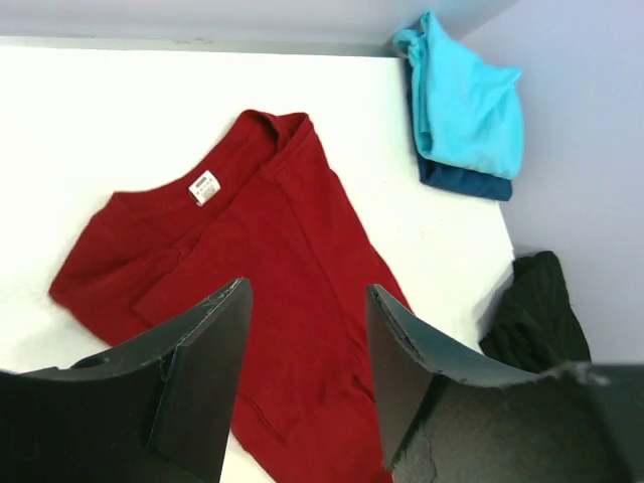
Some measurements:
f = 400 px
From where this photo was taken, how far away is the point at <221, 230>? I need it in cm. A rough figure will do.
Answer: Around 33 centimetres.
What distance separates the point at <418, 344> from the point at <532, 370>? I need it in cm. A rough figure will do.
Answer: Around 58 centimetres.
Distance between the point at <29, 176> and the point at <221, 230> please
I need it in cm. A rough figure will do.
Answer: Around 14 centimetres.
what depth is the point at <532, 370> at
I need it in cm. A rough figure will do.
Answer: Around 57 centimetres.
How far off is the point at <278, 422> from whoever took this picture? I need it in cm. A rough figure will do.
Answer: Around 34 centimetres.
